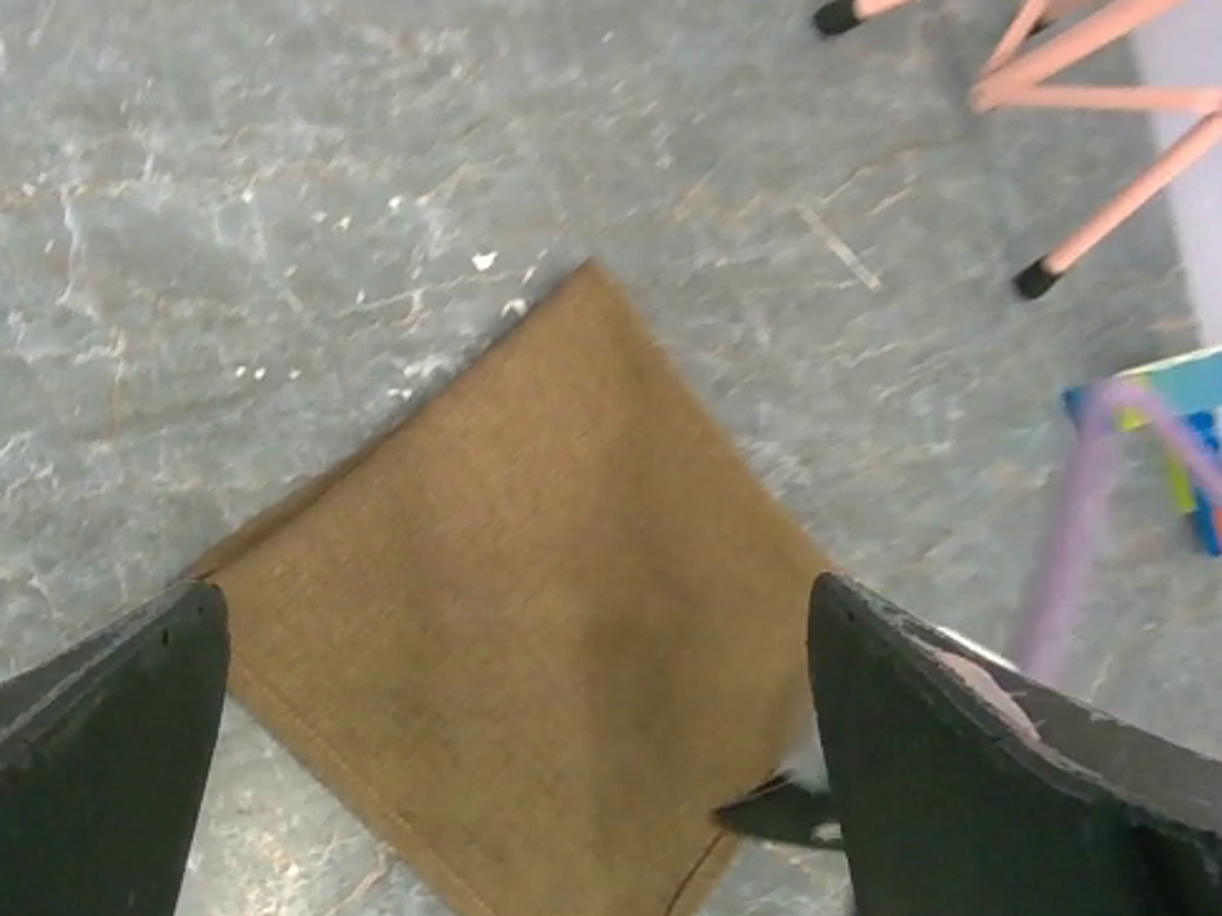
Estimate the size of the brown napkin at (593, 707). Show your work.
True size ~ 23.6 cm
Endpoints: (386, 437), (719, 871)
Size in pixels = sqrt((719 - 386)**2 + (871 - 437)**2) = 547 px
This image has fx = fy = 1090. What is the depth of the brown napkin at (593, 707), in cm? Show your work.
Distance from the camera = focal length * true size / size in pixels = 1090 * 23.6 / 547 = 47.0 cm
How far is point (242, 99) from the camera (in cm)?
43.2
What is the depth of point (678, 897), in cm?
45.6
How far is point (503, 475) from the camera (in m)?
0.451
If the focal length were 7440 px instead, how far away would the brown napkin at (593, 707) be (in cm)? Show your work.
Distance from the camera = focal length * true size / size in pixels = 7440 * 23.6 / 547 = 321.0 cm
